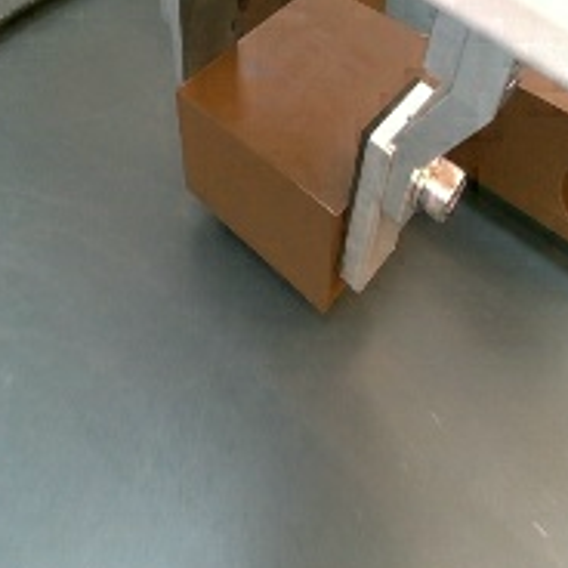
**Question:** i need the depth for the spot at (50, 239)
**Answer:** Close to 6.3 inches.

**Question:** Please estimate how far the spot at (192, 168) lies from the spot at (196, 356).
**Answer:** My estimate is 2.1 inches.

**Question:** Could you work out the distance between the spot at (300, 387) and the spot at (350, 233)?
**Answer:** Somewhere around 1.4 inches.

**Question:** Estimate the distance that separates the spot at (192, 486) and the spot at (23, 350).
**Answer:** Close to 2.4 inches.

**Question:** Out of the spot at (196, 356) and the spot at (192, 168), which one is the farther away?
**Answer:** The spot at (192, 168), I'd say.

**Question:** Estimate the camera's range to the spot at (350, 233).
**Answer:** It's roughly 5.3 inches from the lens.

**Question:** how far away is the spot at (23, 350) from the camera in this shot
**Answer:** I'd say 5.4 inches.

